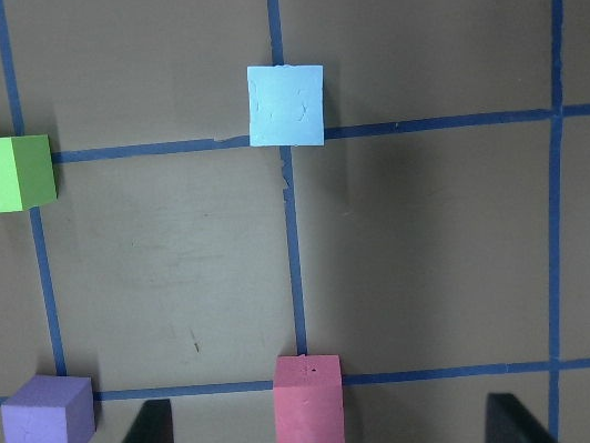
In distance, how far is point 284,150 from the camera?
46.2 cm

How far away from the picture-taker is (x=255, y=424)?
1.671 feet

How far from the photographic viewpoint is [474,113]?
1.487 feet

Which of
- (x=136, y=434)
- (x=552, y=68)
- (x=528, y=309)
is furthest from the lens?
(x=528, y=309)

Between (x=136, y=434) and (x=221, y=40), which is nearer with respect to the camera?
(x=136, y=434)

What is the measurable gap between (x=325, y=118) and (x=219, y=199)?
12.1 centimetres

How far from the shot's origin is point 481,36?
0.44 metres

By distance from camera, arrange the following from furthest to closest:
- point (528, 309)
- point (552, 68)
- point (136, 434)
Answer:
point (528, 309), point (552, 68), point (136, 434)

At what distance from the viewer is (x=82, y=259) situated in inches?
19.01

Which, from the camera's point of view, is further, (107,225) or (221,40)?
(107,225)

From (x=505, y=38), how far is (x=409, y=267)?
214 millimetres

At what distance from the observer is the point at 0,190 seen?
0.41 metres

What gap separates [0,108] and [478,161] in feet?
1.42

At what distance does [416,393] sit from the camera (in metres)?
0.50

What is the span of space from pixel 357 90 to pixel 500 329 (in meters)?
0.26

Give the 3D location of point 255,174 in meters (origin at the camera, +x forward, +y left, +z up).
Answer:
(0.466, 0.036, 0.042)

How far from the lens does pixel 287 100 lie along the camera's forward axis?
0.40 m

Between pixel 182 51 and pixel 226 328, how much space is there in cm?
25.7

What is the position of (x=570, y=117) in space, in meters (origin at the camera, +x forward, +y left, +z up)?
(0.452, -0.240, 0.091)

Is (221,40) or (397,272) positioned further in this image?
(397,272)

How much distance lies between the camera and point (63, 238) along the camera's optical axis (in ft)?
1.57

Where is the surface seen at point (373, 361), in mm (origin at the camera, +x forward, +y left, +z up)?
(496, -75, -134)

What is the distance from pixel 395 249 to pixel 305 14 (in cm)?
22.2
